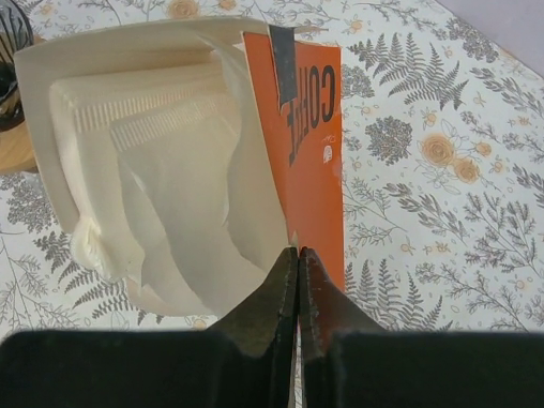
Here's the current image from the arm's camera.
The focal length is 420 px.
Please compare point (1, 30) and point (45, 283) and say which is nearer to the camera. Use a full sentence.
Comparing point (1, 30) and point (45, 283), the smaller distance from the camera belongs to point (1, 30).
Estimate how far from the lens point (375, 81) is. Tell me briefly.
Point (375, 81) appears at a camera distance of 20.1 inches.
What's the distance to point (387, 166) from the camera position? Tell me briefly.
The camera's distance to point (387, 166) comes out to 18.9 inches.
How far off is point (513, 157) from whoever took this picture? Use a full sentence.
In this image, the depth of point (513, 157) is roughly 19.1 inches.
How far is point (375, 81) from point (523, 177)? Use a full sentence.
The direct distance between point (375, 81) and point (523, 177) works out to 8.3 inches.
